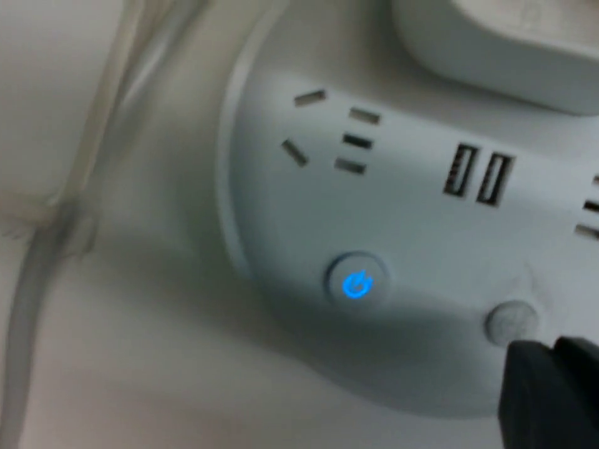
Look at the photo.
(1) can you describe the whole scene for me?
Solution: a rounded greyish power strip sits on a pale surface, with outlet slots, two usb ports and two round buttons, one of them glowing blue. a pale boxy thing sits on the strip at the top right, and there are blurry cable-like strips on the left. something dark, probably part of the gripper, pokes in at the bottom right.
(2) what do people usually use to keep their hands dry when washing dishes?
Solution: rubber gloves
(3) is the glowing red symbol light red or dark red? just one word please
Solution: blue
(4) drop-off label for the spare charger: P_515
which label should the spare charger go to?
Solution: the spare charger should go to P_515.
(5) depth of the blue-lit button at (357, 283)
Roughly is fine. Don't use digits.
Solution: six inches
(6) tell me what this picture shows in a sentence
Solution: a close view of a greyish power strip with outlet slots, two usb ports and a power button lit up in blue.
